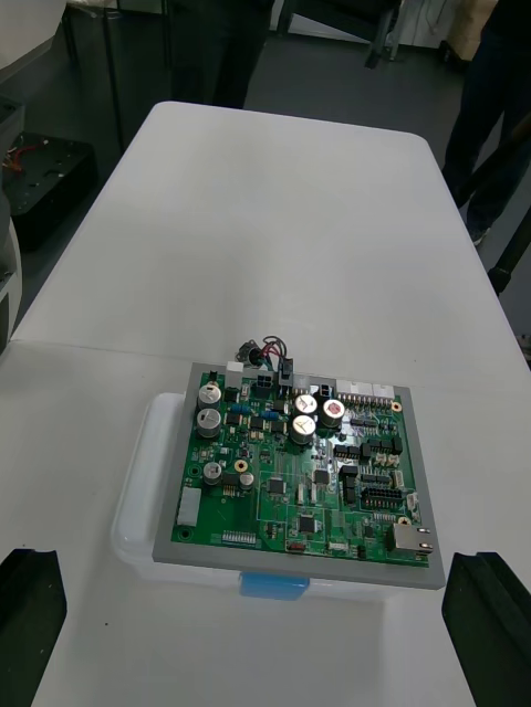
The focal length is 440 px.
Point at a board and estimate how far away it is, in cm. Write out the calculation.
Location: (354, 489)
Edges: (186, 456), (414, 479)
Size in pixels = √((414 - 186)² + (479 - 456)²) = 229 px
True size ≈ 17.0 cm
Depth = focal length · true size / size in pixels = 440 · 17.0 / 229 = 32.7 cm
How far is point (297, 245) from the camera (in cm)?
76.7
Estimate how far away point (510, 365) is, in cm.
63.0
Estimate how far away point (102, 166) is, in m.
2.441
